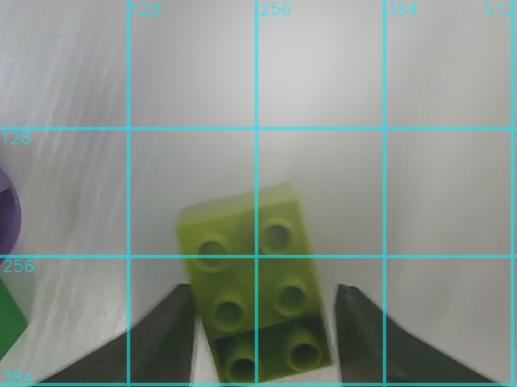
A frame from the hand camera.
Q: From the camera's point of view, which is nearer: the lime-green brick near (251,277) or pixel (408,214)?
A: the lime-green brick near (251,277)
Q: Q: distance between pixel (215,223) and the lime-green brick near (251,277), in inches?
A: about 0.6 inches
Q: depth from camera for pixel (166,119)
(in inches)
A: about 5.7 inches
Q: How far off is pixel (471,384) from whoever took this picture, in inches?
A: about 3.2 inches
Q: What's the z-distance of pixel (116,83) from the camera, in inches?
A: about 5.6 inches
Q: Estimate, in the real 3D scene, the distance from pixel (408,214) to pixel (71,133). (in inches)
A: about 3.7 inches
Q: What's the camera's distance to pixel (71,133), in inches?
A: about 5.6 inches
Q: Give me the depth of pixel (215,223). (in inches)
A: about 5.0 inches
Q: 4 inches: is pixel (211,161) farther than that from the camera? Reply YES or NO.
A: YES
